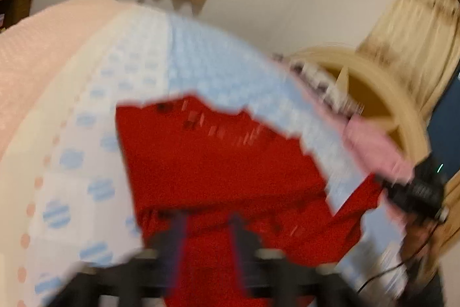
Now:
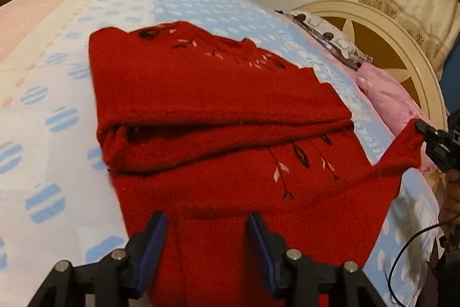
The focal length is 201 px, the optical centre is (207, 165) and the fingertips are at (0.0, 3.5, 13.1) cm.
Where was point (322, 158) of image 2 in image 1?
[293, 224]
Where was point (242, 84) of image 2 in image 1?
[238, 166]
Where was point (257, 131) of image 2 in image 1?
[247, 205]
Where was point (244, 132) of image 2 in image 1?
[238, 207]
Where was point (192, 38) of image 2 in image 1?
[199, 113]
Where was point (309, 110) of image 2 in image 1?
[288, 186]
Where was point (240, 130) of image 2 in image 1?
[235, 206]
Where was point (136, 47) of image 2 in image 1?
[156, 126]
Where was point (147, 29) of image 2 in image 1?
[163, 104]
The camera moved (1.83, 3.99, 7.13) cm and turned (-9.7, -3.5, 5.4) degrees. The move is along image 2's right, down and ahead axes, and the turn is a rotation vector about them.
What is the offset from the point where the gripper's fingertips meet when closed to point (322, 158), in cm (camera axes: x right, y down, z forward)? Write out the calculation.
Match in image 1: (293, 224)
Lens distortion: too large to triangulate
Depth ~ 21.1 cm
Right of the camera ~ 13.8 cm
Down from the camera ~ -0.8 cm
Offset = (right, down, depth) - fingertips = (13.8, -0.8, 21.1) - (0.0, 3.5, 13.1) = (13.8, -4.3, 8.0) cm
Between the fingers? no
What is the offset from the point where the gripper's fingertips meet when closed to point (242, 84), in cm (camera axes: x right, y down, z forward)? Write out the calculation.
Match in image 1: (238, 166)
Lens distortion: too large to triangulate
Depth ~ 21.1 cm
Right of the camera ~ 4.0 cm
Down from the camera ~ -9.2 cm
Offset = (right, down, depth) - fingertips = (4.0, -9.2, 21.1) - (0.0, 3.5, 13.1) = (4.0, -12.7, 8.0) cm
Between the fingers? no
